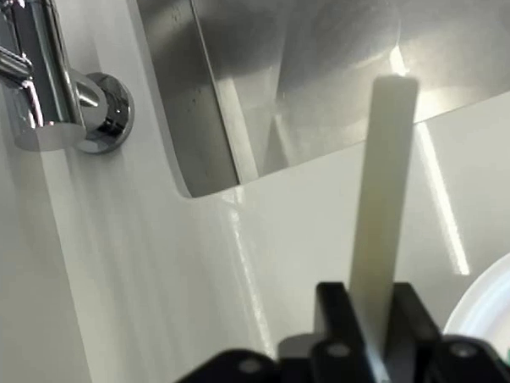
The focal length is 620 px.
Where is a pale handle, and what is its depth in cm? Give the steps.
Position in the image: (386, 184)
Edge pixels: (356, 208), (403, 214)
Size in pixels = √((403 - 356)² + (214 - 208)²) = 47 px
True size ≈ 1.1 cm
Distance from the camera = focal length · true size / size in pixels = 620 · 1.1 / 47 = 14.5 cm
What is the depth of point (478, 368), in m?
0.122
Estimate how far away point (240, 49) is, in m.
0.579
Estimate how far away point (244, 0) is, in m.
0.580
